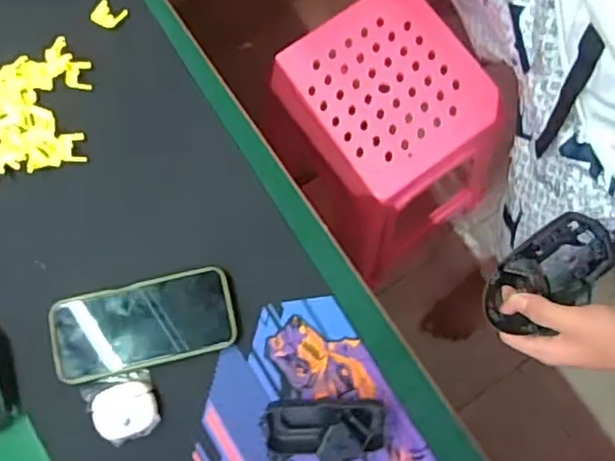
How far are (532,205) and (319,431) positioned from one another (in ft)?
1.339

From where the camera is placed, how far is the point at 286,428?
0.579 m

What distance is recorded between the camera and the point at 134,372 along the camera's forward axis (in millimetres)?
597

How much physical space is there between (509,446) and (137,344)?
0.942m

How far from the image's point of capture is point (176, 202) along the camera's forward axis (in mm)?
807

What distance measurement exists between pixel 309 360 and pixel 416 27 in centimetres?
60.6

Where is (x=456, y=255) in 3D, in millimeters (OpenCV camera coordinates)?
(332, 55, 1374)

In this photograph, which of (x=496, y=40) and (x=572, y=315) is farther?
(x=496, y=40)

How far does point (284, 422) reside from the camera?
0.581 meters

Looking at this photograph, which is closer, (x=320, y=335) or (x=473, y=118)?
(x=320, y=335)

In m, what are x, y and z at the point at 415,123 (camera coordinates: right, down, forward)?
(0.164, -0.162, 0.940)

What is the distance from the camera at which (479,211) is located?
134.5cm

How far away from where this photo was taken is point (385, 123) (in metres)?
0.943

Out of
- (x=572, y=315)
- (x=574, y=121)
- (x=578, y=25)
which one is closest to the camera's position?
(x=572, y=315)

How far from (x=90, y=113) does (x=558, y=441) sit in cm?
111.4

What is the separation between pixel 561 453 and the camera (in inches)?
49.97

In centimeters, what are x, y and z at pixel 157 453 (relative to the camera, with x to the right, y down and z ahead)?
(-15.8, 23.6, 66.9)

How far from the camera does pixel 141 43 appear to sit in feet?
2.511

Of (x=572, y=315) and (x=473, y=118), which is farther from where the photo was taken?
(x=473, y=118)

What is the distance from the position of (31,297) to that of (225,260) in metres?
0.226

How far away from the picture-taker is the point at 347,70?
965 mm

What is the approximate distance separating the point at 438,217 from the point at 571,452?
58.2 cm

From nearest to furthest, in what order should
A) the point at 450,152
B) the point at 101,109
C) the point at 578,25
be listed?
the point at 578,25
the point at 101,109
the point at 450,152
